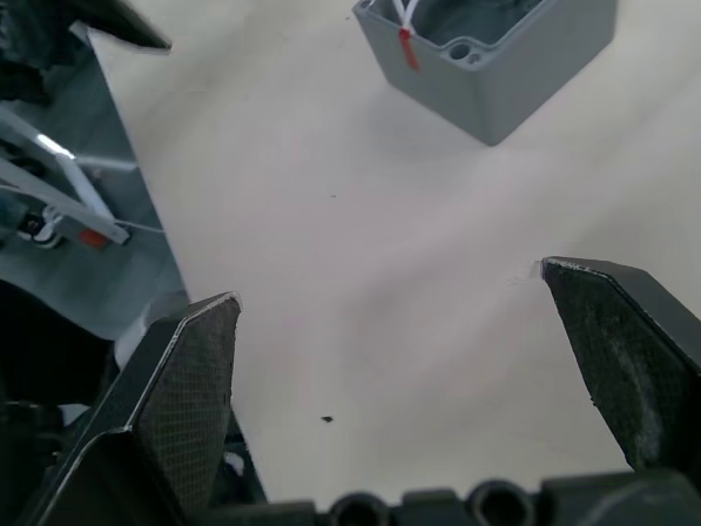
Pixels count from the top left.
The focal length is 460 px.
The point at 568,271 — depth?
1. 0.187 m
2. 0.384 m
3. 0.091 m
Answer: 3.
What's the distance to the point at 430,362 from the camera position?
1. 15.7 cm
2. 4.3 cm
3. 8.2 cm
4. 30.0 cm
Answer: 1.
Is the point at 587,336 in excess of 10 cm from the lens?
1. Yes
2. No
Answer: 2.
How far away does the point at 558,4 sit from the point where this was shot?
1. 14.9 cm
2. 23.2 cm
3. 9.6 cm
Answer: 1.
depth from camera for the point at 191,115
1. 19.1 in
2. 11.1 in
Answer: 2.
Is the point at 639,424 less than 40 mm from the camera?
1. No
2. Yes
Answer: 1.
